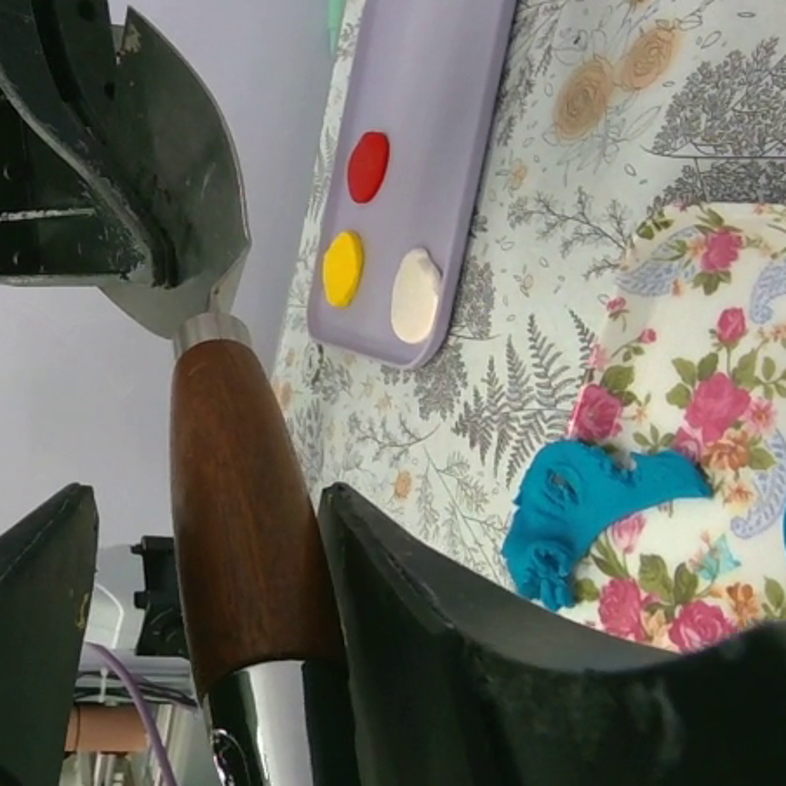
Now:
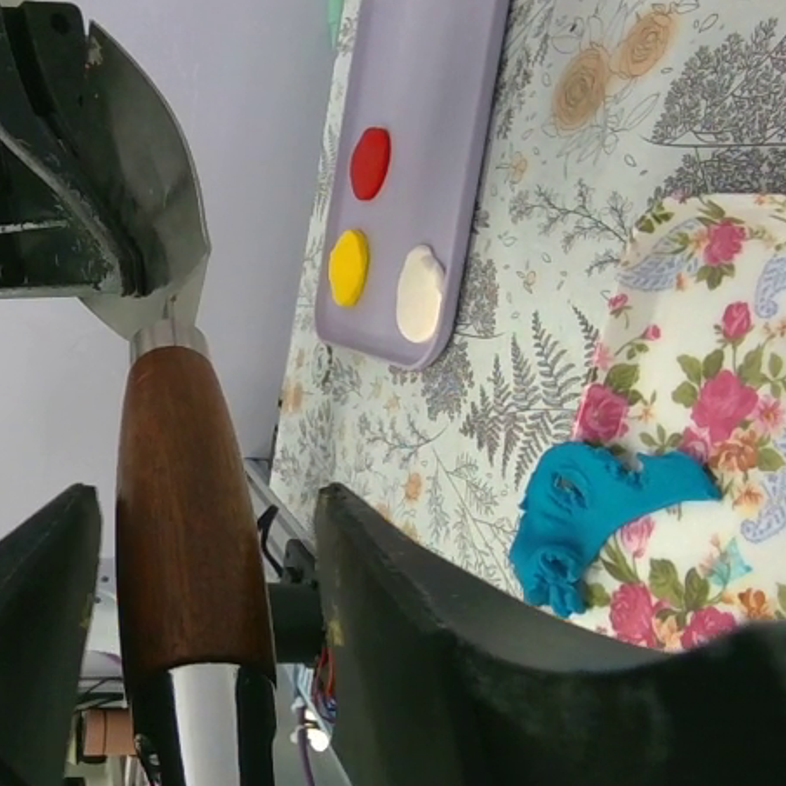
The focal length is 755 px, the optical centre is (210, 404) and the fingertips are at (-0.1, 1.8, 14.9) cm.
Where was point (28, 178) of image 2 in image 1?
[53, 164]
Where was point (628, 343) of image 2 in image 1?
[624, 346]
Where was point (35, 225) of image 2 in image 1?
[59, 212]
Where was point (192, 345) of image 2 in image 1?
[238, 338]
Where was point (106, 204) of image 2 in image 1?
[137, 194]
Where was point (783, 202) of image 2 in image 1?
[781, 212]
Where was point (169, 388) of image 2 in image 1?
[224, 381]
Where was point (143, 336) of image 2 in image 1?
[188, 328]
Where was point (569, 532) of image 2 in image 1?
[562, 528]
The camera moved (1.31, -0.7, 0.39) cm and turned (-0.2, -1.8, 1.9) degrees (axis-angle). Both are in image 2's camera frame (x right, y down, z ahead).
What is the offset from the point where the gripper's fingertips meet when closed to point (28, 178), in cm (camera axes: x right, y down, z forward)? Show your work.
Match in image 1: (53, 164)
Lens distortion: small
Corrected for the turn = (53, 164) rotated by (0.2, 1.8, -1.9) degrees = (70, 168)
Parallax in x = 70 − 28 = 42 px
Pixels from centre = 70 − 210 = -140 px
Depth = (focal length × move right − pixels from centre × move ahead) / parallax = (755 × 1.31 − (-140) × 0.39) / 42 = (989.05 − (-54.6)) / 42 = 1043.65 / 42 = 24.8 cm
Right of the camera = (x − centre x) × depth / focal length = (28 − 210) × 24.8 / 755 = -6.0 cm
Down from the camera = (y − centre y) × depth / focal length = (178 − 404) × 24.8 / 755 = -7.4 cm
From the fingertips = (right, down, depth) − fingertips = (-6.0, -7.4, 24.8) − (-0.1, 1.8, 14.9) = (-5.9, -9.2, 9.9) cm
Would closing now pinch that exact spot? no
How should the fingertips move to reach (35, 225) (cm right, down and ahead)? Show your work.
Match in image 1: (59, 212)
Lens distortion: small
Corrected for the turn = (59, 212) rotated by (0.2, 1.8, -1.9) degrees = (77, 215)
Parallax in x = 77 − 35 = 42 px
Pixels from centre = 77 − 210 = -133 px
Depth = (focal length × move right − pixels from centre × move ahead) / parallax = (755 × 1.31 − (-133) × 0.39) / 42 = (989.05 − (-51.87)) / 42 = 1040.92 / 42 = 24.8 cm
Right of the camera = (x − centre x) × depth / focal length = (35 − 210) × 24.8 / 755 = -5.7 cm
Down from the camera = (y − centre y) × depth / focal length = (225 − 404) × 24.8 / 755 = -5.9 cm
From the fingertips = (right, down, depth) − fingertips = (-5.7, -5.9, 24.8) − (-0.1, 1.8, 14.9) = (-5.6, -7.7, 9.9) cm
Would closing now pinch that exact spot? no
